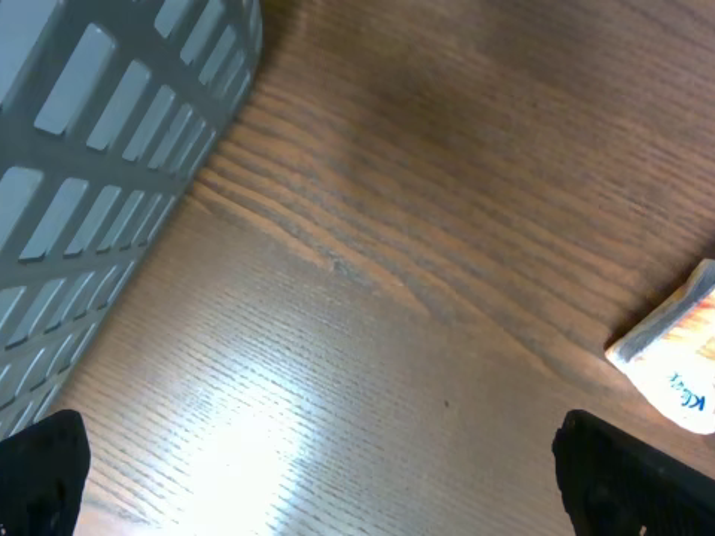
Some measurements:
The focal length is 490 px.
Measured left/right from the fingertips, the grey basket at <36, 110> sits 2.4 inches left.
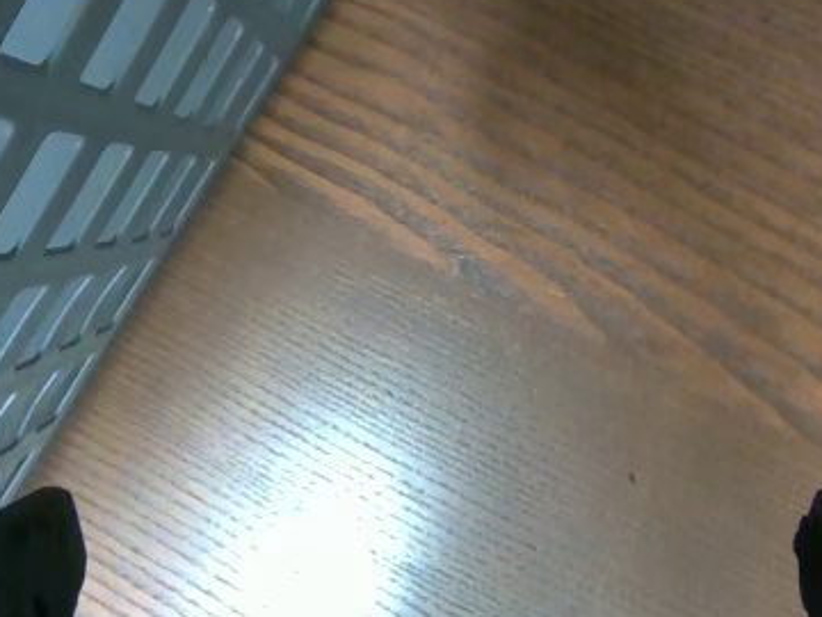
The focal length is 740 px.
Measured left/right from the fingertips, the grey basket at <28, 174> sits 2.9 inches left.
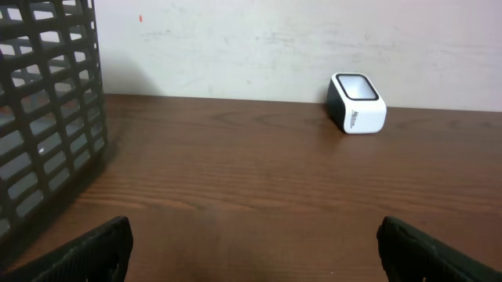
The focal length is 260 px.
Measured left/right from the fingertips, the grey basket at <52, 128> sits 7.8 inches left.
